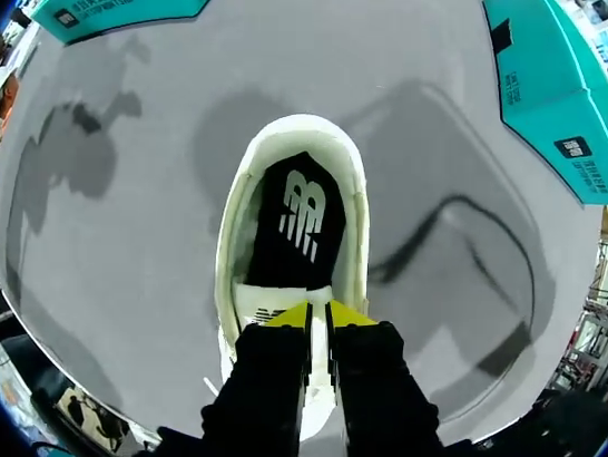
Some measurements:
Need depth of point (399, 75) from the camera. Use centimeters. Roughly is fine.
19 cm
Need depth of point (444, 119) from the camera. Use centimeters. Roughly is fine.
20 cm
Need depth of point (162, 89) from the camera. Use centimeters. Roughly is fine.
18 cm
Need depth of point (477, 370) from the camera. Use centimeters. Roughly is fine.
24 cm
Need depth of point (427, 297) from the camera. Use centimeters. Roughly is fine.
22 cm
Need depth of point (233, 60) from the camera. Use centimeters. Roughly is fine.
18 cm
